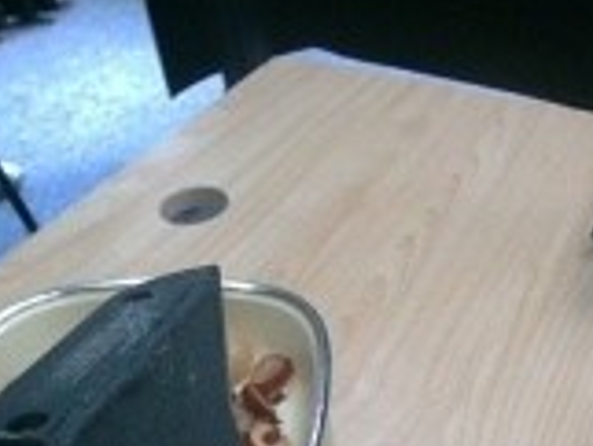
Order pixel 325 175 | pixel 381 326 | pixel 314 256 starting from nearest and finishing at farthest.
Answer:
pixel 381 326
pixel 314 256
pixel 325 175

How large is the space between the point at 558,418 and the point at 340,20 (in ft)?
4.635

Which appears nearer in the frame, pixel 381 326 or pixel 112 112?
pixel 381 326

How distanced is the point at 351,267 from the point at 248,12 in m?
1.225

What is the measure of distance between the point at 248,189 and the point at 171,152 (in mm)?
91

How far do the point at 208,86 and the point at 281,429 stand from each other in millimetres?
1903

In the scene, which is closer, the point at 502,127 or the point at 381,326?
the point at 381,326

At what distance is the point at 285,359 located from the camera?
0.316 meters

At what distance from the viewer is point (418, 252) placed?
1.796 ft

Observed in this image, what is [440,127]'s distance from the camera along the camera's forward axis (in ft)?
2.226

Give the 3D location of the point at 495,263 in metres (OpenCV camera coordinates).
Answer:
(0.134, 0.027, 0.527)

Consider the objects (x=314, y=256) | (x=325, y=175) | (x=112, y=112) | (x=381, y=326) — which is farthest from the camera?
(x=112, y=112)

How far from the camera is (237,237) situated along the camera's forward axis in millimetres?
585

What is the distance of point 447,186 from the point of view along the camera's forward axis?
0.606m

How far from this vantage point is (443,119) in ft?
2.261

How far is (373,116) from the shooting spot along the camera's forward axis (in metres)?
0.705

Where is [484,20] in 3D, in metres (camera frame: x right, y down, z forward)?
(0.357, -0.384, 1.509)

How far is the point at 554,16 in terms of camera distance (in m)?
1.411

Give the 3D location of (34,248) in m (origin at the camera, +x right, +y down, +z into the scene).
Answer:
(-0.176, 0.020, 0.603)

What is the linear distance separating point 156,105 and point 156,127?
0.372 feet

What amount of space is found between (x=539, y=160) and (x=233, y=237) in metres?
0.245

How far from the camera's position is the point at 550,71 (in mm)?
1468

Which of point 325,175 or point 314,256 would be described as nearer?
point 314,256
